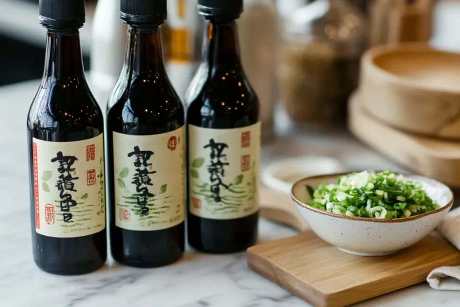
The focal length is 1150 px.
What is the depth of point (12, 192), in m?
1.030
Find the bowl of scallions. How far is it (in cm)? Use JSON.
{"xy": [372, 209], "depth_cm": 85.3}
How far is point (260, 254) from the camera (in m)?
0.878
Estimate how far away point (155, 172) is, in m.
0.852
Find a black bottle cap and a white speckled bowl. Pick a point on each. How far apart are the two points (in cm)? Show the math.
Black bottle cap: pixel (62, 5), depth ≈ 80.1 cm
White speckled bowl: pixel (367, 227), depth ≈ 84.2 cm
Gap in the image plane ≈ 26.7 cm
Depth gap = 84.2 − 80.1 = 4.1 cm
Distance = √(gap in the image plane² + depth gap²) = √(26.7² + 4.1²) = 27.0 cm
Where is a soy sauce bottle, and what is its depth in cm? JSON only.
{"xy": [66, 147], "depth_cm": 82.4}
